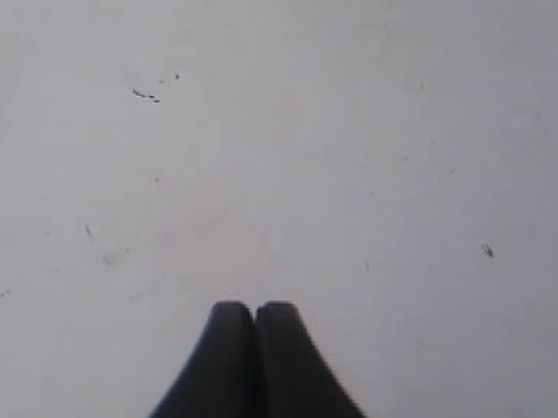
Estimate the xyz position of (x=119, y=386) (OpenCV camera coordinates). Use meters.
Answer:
(-0.049, 0.054, 0.231)

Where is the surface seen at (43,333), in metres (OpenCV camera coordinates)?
(-0.076, 0.040, 0.243)

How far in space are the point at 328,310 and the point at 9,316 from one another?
0.105 meters

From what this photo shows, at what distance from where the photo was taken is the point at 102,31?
1.109ft

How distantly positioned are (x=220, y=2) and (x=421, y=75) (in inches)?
4.05

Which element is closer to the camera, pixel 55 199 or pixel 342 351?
pixel 342 351

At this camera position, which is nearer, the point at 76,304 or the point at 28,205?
the point at 76,304

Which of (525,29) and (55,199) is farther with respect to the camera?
(525,29)

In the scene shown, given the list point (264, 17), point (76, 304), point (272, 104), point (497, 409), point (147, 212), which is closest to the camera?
point (497, 409)

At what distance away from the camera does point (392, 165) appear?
0.923 ft

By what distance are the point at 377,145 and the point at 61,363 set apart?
0.138 metres

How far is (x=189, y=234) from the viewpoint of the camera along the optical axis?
266 mm

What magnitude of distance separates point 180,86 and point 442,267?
0.436 ft

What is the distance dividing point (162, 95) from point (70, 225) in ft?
0.236

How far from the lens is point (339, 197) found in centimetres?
27.3

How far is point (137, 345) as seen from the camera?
9.43 inches

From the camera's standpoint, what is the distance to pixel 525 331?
0.239 metres

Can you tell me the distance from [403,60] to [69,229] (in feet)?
0.505

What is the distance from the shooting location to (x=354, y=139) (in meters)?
0.290

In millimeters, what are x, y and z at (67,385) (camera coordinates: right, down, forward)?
(-65, 54, 232)

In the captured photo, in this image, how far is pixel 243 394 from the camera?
9.0 cm

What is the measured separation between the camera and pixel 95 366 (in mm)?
236

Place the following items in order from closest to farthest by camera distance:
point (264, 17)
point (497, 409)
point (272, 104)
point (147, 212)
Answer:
point (497, 409) < point (147, 212) < point (272, 104) < point (264, 17)
